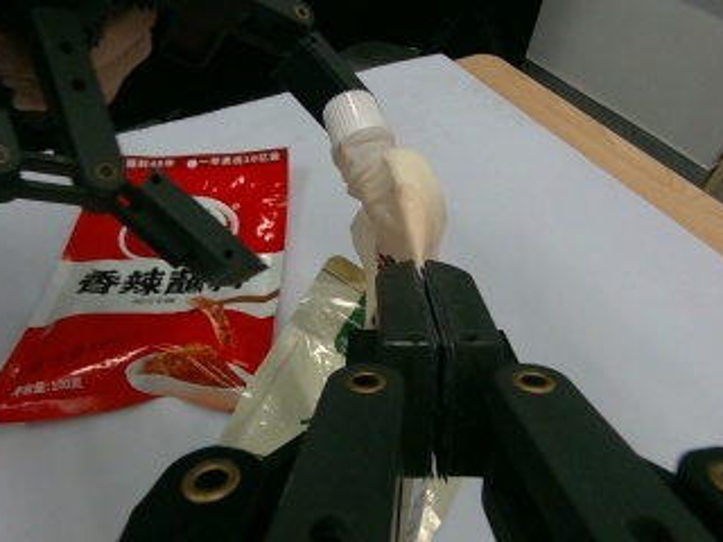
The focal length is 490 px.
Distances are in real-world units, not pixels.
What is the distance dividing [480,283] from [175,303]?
0.675ft

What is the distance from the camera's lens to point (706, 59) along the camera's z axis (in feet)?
4.046

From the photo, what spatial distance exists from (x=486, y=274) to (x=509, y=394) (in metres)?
0.295

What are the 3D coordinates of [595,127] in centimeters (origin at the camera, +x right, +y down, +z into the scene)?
(25.0, -15.3, 51.4)

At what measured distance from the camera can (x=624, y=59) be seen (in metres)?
1.410

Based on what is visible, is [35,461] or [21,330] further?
[21,330]

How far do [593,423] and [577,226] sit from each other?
0.361 m

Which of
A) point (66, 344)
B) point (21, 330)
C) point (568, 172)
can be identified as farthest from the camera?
point (568, 172)

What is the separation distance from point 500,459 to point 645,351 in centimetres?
29.2

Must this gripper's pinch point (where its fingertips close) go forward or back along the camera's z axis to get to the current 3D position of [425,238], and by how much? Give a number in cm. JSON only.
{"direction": "forward", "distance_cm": 2.0}

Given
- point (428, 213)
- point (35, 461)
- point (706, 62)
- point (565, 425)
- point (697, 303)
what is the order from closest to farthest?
point (565, 425) < point (428, 213) < point (35, 461) < point (697, 303) < point (706, 62)

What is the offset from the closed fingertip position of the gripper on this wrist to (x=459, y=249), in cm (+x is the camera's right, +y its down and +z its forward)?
(6.2, -2.3, 25.7)

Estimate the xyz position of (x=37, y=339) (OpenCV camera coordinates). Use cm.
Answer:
(-19.7, 4.2, 30.3)

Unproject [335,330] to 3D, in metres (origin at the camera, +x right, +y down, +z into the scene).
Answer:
(-0.015, 0.035, 0.288)

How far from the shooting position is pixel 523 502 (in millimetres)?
63

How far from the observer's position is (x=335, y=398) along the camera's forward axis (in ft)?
0.222

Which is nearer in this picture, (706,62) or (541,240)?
(541,240)

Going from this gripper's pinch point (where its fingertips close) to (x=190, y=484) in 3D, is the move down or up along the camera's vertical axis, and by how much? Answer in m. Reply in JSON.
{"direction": "down", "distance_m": 0.018}

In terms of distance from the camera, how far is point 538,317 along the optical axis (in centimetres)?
32.9

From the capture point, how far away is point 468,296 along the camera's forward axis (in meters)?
0.093

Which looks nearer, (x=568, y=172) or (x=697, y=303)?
(x=697, y=303)

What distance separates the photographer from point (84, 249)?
1.181 ft

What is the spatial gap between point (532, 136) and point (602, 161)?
2.94 inches

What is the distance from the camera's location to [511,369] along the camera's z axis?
0.239 ft

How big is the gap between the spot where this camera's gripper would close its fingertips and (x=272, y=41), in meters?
0.116

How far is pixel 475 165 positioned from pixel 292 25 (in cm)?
29.2

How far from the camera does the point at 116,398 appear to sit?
27.9 cm
